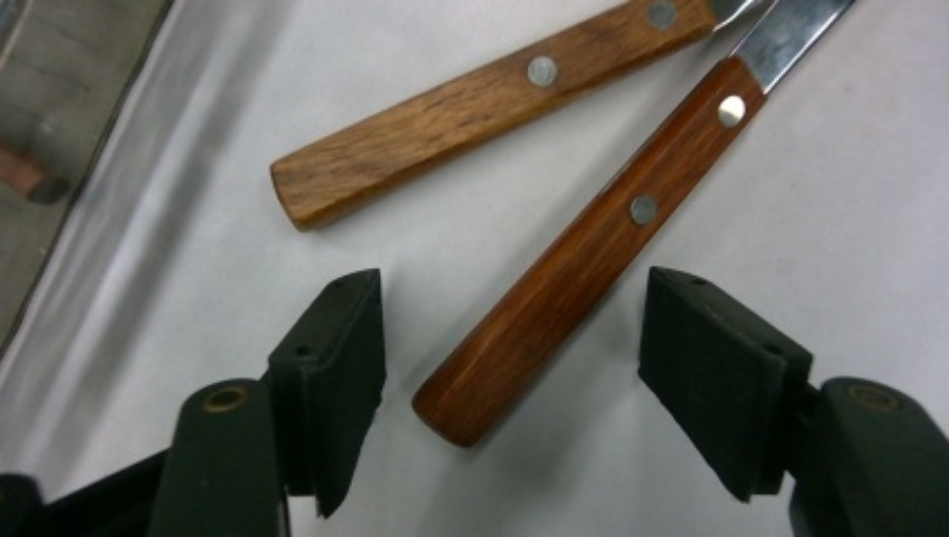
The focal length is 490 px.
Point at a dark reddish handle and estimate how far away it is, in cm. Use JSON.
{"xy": [583, 278], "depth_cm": 9.9}
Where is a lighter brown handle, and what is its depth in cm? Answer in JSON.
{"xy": [482, 101], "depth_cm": 10.1}
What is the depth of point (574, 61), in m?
0.100
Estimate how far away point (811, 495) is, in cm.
6.1
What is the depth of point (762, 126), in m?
0.110
